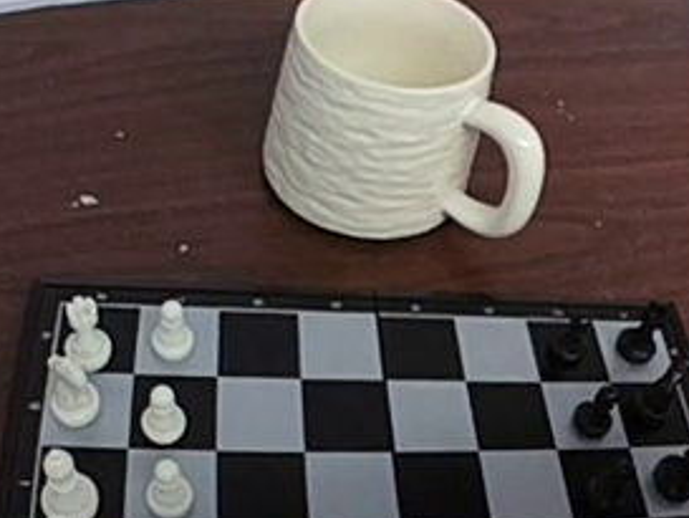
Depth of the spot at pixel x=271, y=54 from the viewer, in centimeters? approx. 48.4 cm
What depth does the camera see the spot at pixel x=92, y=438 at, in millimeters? approx. 290 mm
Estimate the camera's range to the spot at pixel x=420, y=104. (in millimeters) approx. 339 mm
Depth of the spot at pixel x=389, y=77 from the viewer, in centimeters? approx. 40.5 cm
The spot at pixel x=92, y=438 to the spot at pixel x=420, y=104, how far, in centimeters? approx. 18.0 cm
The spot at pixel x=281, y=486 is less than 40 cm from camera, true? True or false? true
